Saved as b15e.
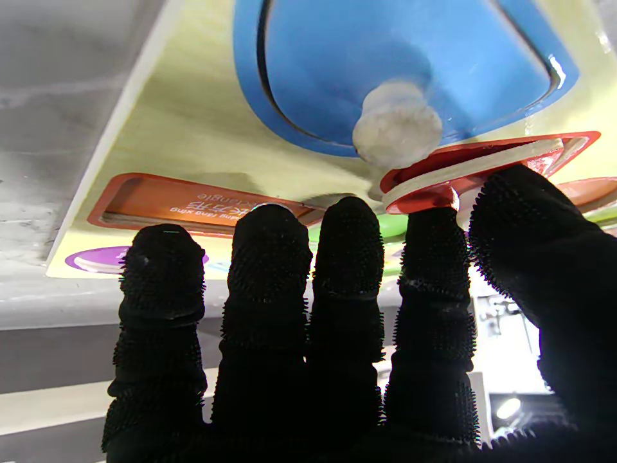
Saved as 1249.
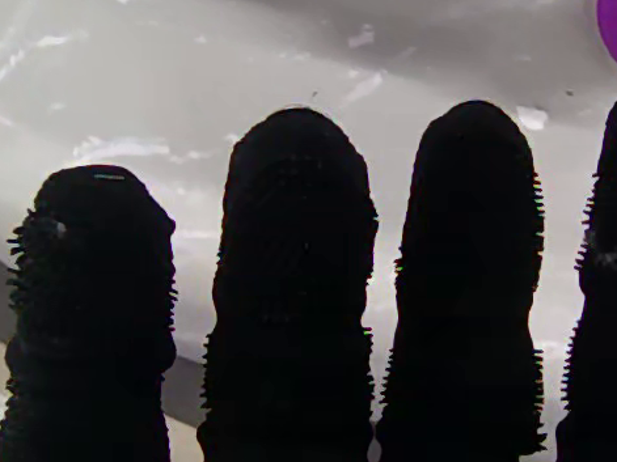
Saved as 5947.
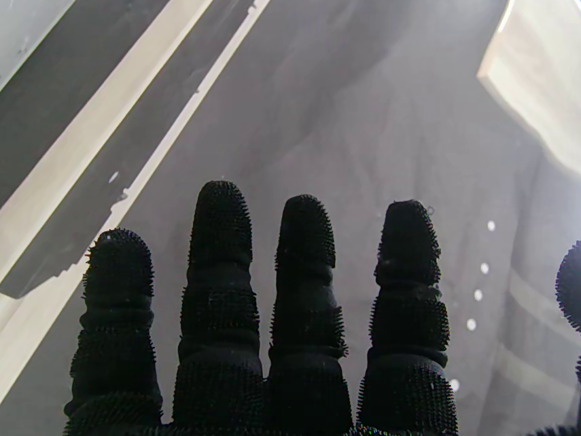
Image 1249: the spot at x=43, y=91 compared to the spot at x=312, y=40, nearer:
the spot at x=312, y=40
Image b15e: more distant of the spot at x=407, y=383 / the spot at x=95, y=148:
the spot at x=407, y=383
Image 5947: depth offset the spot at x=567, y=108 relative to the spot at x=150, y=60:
0.456 metres
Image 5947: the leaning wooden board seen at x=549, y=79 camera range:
0.881 metres
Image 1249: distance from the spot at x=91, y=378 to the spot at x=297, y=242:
0.038 metres
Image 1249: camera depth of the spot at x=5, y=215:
0.380 metres
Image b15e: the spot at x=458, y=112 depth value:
0.062 metres
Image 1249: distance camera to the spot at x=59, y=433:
0.105 metres
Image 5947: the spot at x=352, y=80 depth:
0.600 metres
